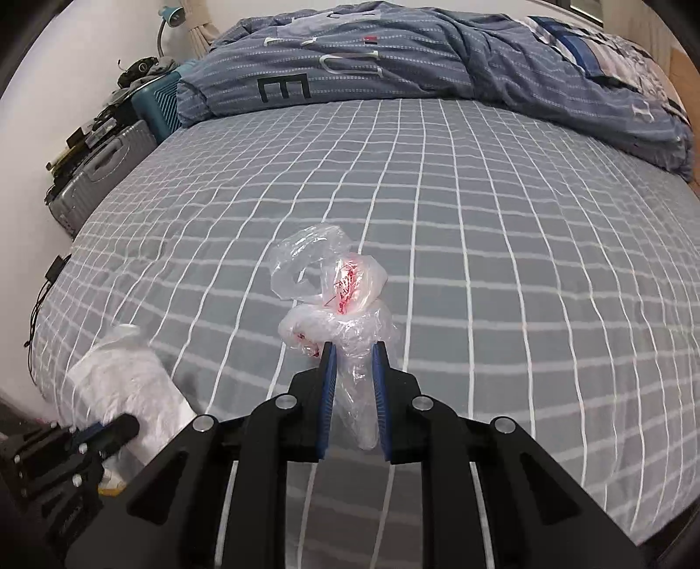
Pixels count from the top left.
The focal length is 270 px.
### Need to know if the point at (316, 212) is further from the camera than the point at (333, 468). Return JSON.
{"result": true}

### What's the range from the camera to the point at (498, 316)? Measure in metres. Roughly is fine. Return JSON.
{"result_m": 0.20}

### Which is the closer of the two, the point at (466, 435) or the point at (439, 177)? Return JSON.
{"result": "point at (466, 435)"}

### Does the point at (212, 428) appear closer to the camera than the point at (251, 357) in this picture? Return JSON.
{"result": true}

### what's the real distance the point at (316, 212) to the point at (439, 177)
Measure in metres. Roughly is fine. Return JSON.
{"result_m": 0.17}

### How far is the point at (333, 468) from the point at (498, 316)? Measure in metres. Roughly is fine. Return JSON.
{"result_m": 0.17}

